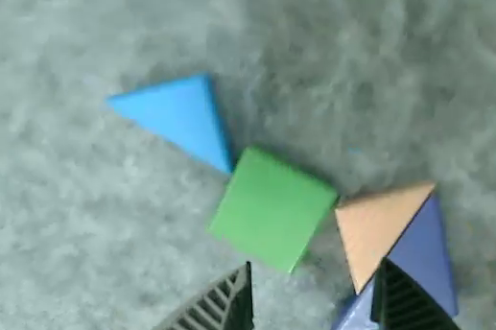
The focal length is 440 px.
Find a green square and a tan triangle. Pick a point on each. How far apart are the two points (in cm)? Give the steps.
Green square: pixel (271, 208), depth ≈ 14.7 cm
Tan triangle: pixel (380, 227), depth ≈ 14.6 cm
Offset across the image ≈ 3.7 cm
Depth offset = 14.7 - 14.6 = 0.1 cm
Total distance = √(offset across the image² + depth offset²) = √(3.7² + 0.1²) = 3.7 cm
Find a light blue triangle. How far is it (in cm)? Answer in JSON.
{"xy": [178, 111], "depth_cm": 13.7}
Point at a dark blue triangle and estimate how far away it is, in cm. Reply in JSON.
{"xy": [425, 264], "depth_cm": 15.0}
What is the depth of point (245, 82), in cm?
14.0
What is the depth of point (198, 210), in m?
0.155
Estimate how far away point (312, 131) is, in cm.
14.3
